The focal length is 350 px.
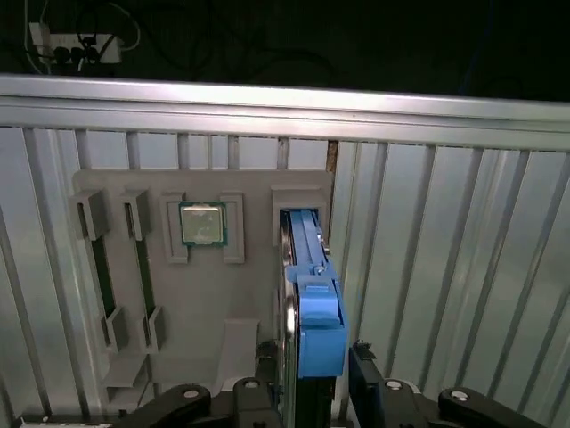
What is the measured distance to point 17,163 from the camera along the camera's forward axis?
280mm

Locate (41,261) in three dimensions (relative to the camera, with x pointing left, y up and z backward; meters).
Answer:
(0.217, -0.039, -0.311)

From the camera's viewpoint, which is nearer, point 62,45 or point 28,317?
point 28,317

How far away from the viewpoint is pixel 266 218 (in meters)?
0.294

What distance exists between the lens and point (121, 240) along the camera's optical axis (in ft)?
0.973

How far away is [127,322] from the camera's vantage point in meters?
0.324

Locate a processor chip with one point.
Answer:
(203, 224)

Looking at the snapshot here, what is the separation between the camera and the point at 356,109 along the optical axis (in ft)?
0.898

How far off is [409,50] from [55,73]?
1041 millimetres

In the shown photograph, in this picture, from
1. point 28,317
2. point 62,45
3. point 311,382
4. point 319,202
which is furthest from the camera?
point 62,45

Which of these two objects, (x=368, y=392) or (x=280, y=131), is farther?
(x=280, y=131)

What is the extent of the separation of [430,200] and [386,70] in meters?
0.863

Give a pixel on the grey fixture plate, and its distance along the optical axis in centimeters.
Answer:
[250, 295], 32.1 centimeters

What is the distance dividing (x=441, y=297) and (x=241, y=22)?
940 mm

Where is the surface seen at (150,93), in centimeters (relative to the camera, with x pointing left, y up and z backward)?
(10.1, 9.4, -26.5)

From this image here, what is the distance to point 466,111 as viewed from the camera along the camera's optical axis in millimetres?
275

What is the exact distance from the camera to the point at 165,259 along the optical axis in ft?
1.005

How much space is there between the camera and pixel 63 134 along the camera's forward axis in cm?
27.4

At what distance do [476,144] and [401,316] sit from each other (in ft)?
0.565

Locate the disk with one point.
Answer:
[316, 285]
